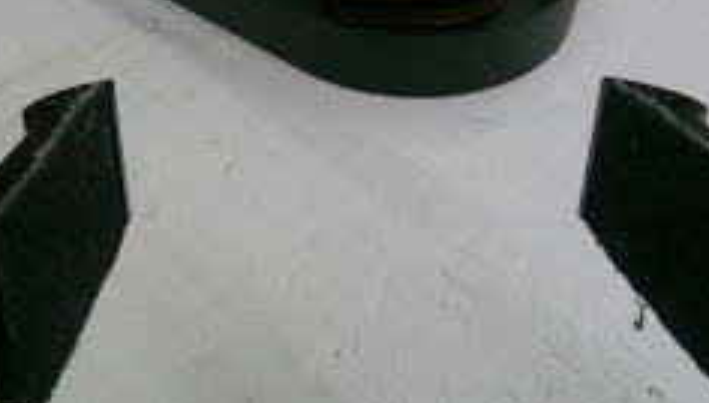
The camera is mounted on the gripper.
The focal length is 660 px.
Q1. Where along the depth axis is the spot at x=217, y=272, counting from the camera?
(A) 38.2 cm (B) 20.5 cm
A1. B

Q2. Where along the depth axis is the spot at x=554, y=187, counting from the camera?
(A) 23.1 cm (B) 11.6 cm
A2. A

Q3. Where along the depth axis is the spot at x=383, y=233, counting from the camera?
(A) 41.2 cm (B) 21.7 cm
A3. B

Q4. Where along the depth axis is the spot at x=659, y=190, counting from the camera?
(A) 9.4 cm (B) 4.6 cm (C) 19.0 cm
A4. A

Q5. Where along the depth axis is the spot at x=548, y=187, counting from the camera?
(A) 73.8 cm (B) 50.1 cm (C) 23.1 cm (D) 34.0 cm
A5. C

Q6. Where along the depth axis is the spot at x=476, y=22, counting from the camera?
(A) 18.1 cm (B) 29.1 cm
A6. B

